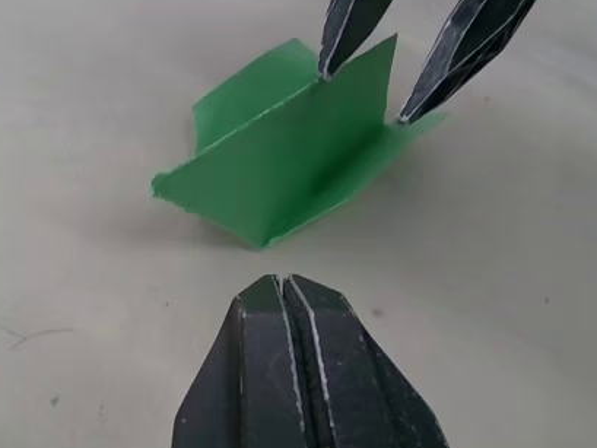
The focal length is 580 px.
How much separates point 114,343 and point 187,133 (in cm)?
10.0

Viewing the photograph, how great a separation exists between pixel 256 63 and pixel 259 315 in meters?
0.209

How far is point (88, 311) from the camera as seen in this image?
17.5cm

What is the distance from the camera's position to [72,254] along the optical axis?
188 mm

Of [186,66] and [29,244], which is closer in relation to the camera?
[29,244]

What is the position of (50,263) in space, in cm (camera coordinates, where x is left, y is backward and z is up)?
(8.3, -18.4, -1.3)

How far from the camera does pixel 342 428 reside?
0.061m

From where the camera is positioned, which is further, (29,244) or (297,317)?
(29,244)

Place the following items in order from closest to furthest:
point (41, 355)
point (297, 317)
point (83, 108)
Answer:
point (297, 317), point (41, 355), point (83, 108)

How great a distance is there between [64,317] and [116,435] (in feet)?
0.138

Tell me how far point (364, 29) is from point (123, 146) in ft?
0.332

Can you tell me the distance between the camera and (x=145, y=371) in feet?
0.550

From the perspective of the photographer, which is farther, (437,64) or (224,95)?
(224,95)

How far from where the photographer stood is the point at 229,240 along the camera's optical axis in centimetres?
20.6

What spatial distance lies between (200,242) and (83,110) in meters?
0.083

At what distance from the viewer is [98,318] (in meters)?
0.175

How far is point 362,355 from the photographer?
0.229 feet

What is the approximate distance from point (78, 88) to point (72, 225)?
0.077m

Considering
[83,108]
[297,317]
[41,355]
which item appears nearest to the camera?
[297,317]

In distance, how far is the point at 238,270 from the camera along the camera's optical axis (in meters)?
0.198

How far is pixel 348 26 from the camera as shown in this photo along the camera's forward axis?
0.624 feet

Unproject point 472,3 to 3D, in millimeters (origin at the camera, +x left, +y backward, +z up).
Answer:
(-51, -179, 65)

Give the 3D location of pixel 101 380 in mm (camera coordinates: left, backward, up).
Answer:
(58, -162, -46)
